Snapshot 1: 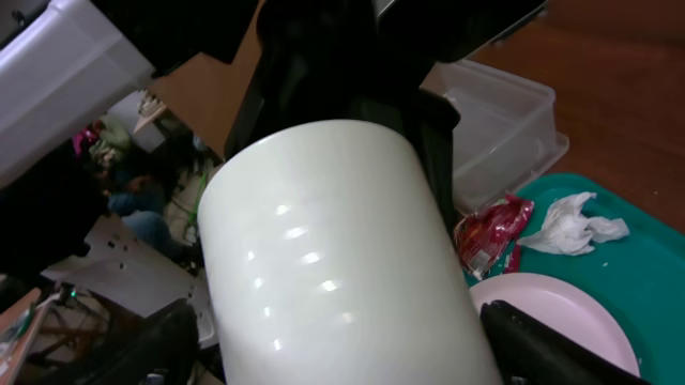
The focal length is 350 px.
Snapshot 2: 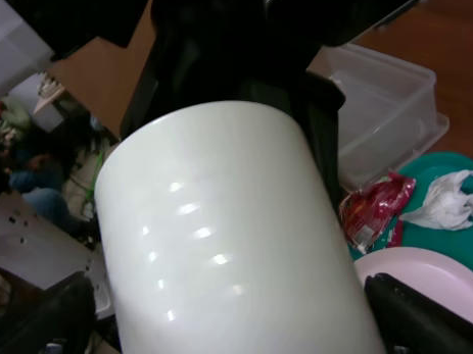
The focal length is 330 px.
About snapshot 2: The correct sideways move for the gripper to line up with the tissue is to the right.
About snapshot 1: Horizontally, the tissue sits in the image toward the right.
